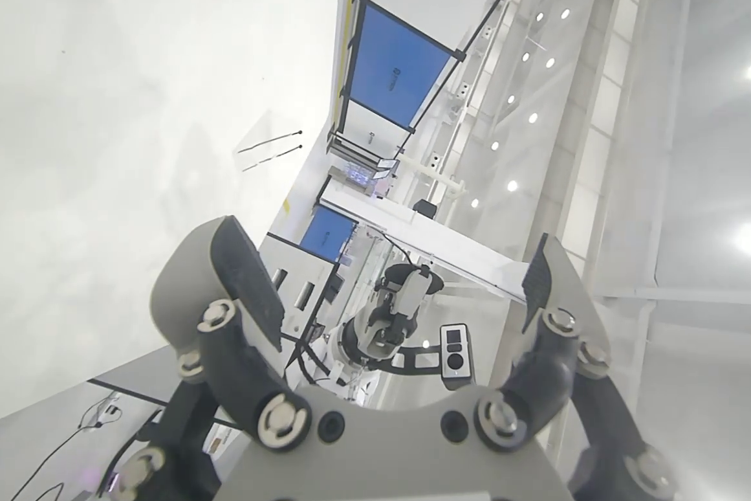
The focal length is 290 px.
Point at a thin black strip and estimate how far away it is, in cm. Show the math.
Location: (451, 51)
Endpoints: (366, 2), (462, 58)
Span in the image = sqrt((462 - 366)^2 + (58 - 2)^2) = 111 px
Real span: about 84.2 cm
Depth = focal length * real span / span in the image = 290 * 84.2 / 111 = 220.0 cm
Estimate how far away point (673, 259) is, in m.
3.519
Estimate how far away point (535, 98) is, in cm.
550.5
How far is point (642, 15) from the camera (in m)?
4.781
